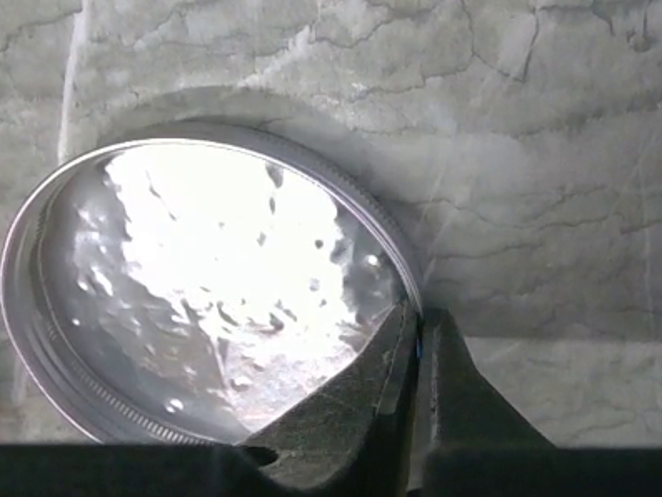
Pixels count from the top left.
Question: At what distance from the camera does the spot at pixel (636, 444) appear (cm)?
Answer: Around 16.4 cm.

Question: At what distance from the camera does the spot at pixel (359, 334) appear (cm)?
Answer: Around 15.6 cm.

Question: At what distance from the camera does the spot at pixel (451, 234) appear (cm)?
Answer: Around 14.1 cm.

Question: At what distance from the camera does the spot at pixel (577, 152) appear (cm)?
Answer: Around 12.7 cm.

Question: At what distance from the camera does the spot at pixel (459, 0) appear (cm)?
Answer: Around 11.9 cm.

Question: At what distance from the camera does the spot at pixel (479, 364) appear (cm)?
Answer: Around 15.6 cm.

